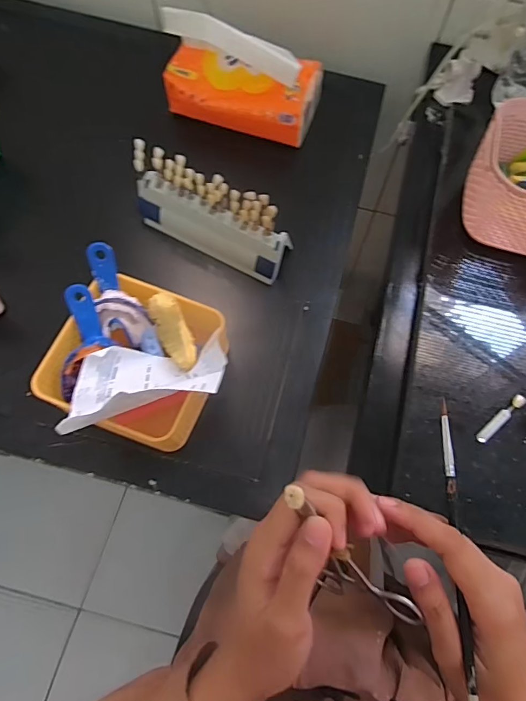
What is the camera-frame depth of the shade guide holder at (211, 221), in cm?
46.2
